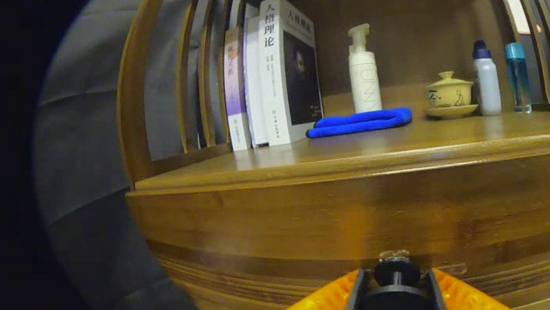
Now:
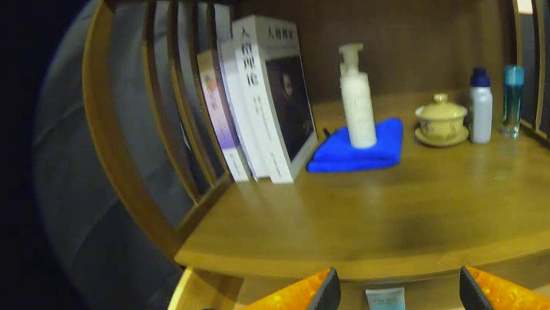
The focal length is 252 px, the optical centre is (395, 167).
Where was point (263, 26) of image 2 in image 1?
[286, 6]
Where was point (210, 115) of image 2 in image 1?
[224, 81]
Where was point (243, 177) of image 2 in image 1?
[242, 145]
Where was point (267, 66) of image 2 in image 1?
[284, 36]
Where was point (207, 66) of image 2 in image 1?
[232, 39]
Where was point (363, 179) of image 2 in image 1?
[364, 134]
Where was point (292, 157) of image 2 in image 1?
[294, 123]
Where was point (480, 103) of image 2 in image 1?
[484, 71]
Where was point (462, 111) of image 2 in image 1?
[468, 82]
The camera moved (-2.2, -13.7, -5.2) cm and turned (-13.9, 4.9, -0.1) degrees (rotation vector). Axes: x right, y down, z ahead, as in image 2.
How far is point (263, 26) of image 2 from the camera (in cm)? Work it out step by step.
Same point in image 1: (286, 6)
Lens distortion: too large to triangulate
Estimated depth ≈ 24.9 cm
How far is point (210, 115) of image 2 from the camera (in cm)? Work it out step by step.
Same point in image 1: (224, 81)
Lens distortion: too large to triangulate
Estimated depth ≈ 29.5 cm
